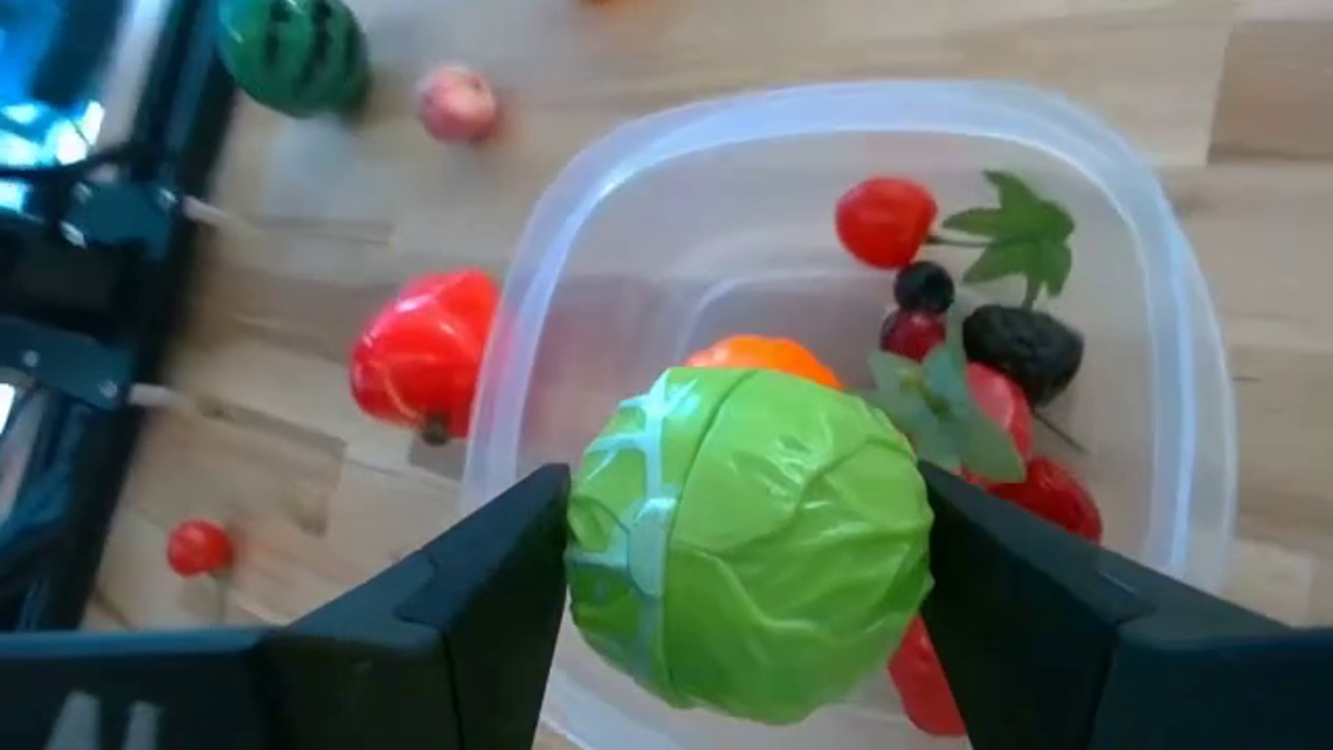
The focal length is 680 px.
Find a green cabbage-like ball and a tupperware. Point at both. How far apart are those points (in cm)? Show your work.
Green cabbage-like ball: pixel (752, 511), depth ≈ 8.0 cm
Tupperware: pixel (682, 253), depth ≈ 23.1 cm
Offset across the image ≈ 5.9 cm
Depth offset = 23.1 − 8.0 = 15.1 cm
Straight-line distance = √(offset across the image² + depth offset²) = √(5.9² + 15.1²) = 16.2 cm
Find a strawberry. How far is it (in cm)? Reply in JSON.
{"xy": [1048, 492], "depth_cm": 14.8}
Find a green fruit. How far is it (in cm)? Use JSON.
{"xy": [288, 40], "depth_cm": 31.0}
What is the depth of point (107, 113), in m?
0.459
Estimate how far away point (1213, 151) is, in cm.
16.9
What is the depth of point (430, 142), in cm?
32.0
